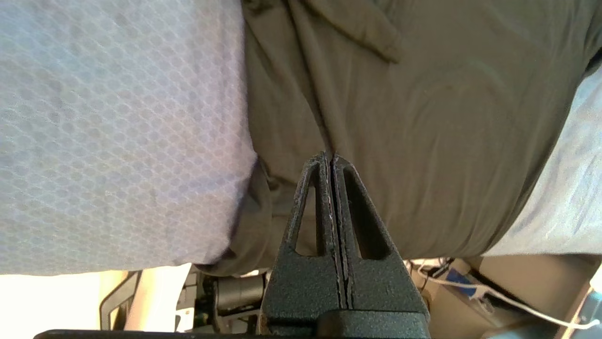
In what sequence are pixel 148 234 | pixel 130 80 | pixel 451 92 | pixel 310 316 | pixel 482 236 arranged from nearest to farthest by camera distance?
1. pixel 310 316
2. pixel 130 80
3. pixel 148 234
4. pixel 451 92
5. pixel 482 236

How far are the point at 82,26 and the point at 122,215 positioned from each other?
0.388 feet

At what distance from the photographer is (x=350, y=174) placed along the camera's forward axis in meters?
0.109

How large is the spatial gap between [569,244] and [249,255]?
2.148ft

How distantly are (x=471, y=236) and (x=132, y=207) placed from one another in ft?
1.331

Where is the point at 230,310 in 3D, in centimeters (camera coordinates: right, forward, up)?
(-17.3, 74.4, -33.3)

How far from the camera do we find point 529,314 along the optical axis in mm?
1109

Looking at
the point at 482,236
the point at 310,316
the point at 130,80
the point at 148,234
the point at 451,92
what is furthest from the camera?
the point at 482,236

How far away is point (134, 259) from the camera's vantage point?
0.239 m

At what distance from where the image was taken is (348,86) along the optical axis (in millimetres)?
247

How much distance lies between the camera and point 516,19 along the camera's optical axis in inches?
11.80

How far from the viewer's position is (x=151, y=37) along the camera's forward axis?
6.91 inches

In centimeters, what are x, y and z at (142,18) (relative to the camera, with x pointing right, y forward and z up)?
(-8.9, 17.0, 8.8)

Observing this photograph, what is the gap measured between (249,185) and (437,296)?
135.9 centimetres

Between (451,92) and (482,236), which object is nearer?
(451,92)

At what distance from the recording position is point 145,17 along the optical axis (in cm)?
17.1

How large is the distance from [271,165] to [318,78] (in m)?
0.073

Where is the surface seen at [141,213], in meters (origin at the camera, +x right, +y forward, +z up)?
(-0.113, 0.214, -0.028)

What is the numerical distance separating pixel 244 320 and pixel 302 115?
68.4 cm

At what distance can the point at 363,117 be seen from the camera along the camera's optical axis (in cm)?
26.5

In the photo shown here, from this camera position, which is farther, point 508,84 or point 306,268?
point 508,84

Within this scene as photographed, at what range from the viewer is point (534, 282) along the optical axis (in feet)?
3.564

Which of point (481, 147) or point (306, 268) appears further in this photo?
point (481, 147)
